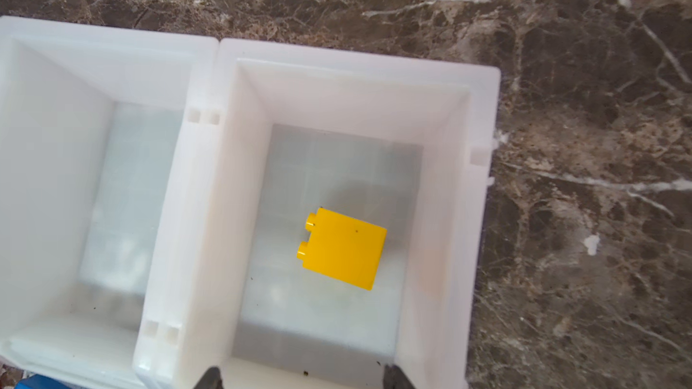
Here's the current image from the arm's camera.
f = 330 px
The yellow lego at column 340, row 253 measures 1.5 inches across.
The depth of the yellow lego at column 340, row 253 is 6.8 inches.
